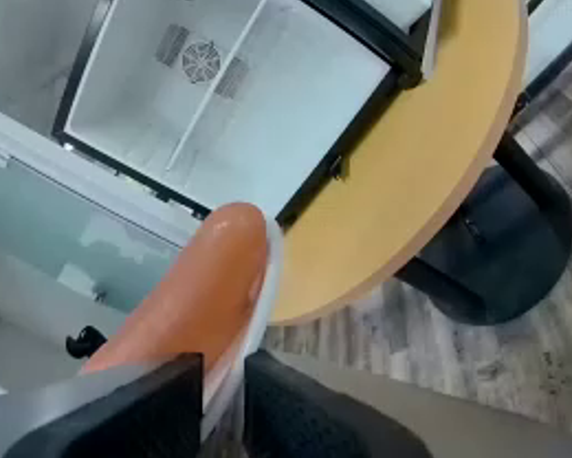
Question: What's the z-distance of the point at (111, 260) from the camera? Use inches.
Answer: The depth is 69.7 in.

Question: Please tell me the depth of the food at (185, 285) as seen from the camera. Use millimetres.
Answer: 126 mm, roughly.

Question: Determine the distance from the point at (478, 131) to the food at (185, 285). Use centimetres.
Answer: 36.8 cm or so.

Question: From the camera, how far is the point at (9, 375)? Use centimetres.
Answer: That's 228.6 cm.

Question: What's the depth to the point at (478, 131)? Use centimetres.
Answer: Somewhere near 35.2 cm.

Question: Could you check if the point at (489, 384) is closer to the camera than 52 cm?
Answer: no

